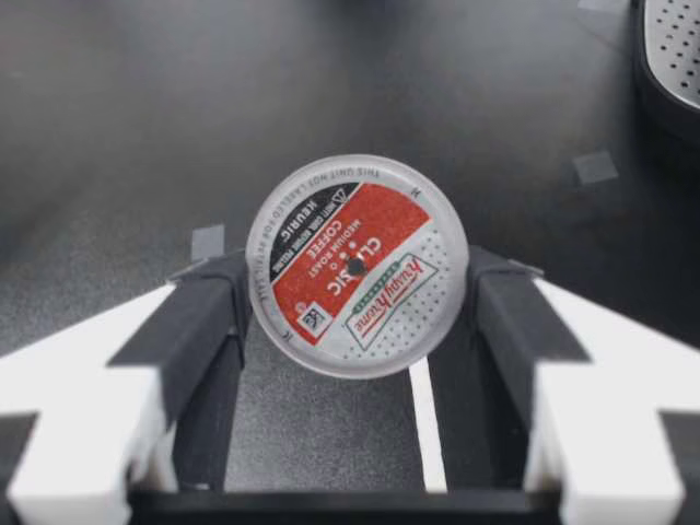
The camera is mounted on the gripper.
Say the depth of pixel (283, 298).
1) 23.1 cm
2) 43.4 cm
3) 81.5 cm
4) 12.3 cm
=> 4
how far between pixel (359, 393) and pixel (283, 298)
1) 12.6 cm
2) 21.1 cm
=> 2
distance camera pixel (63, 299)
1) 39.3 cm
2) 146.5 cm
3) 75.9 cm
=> 1
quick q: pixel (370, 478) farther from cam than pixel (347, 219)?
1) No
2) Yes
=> 2
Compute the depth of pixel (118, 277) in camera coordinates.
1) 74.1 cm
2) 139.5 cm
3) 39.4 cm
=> 3
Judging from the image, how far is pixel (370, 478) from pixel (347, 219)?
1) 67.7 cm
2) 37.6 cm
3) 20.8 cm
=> 3
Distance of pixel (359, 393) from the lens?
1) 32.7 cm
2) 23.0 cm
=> 1
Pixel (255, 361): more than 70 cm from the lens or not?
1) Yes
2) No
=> 2
